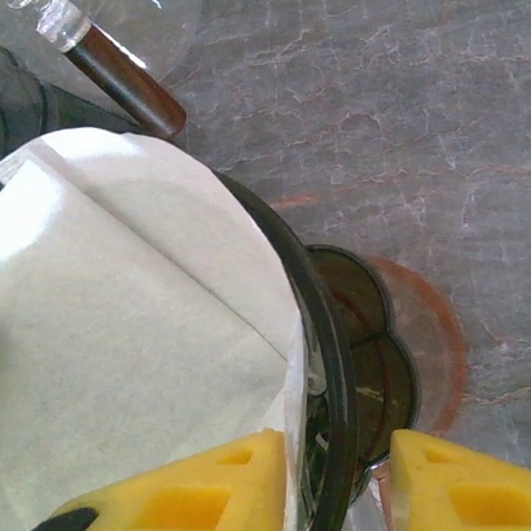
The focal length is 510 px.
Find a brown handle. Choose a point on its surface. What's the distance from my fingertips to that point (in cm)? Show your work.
Where the fingertips would meet: at (338, 454), depth ≈ 9.3 cm
Brown handle: at (134, 90), depth ≈ 25.1 cm
Ahead = object depth − fingertip depth = 25.1 − 9.3 = 15.8 cm
Right of the fingertips ≈ -10.2 cm
Down from the fingertips ≈ -12.2 cm
Straight-line distance = √(ahead² + right² + down²) = √(15.8² + (-10.2)² + (-12.2)²) = 22.4 cm
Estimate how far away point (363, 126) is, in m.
0.269
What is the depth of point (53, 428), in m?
0.119
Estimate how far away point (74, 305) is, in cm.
11.5
